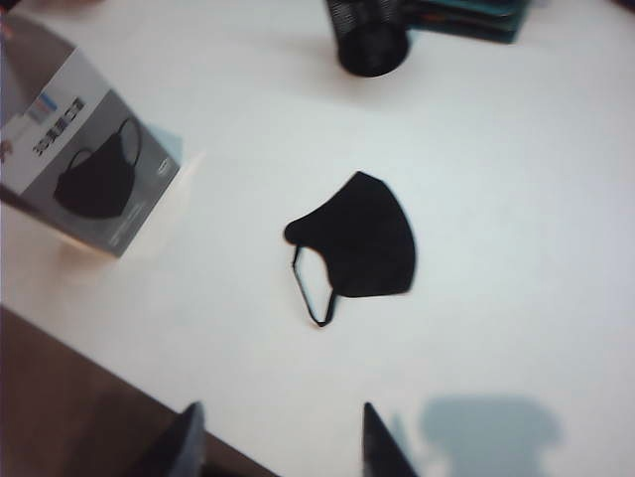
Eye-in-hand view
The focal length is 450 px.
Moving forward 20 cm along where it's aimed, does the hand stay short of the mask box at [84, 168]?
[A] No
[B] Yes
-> B
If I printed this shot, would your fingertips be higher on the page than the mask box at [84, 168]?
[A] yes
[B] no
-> B
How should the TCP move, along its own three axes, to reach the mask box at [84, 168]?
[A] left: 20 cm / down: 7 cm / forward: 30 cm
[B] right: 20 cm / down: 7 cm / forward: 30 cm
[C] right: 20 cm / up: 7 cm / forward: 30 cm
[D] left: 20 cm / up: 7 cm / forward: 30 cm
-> A
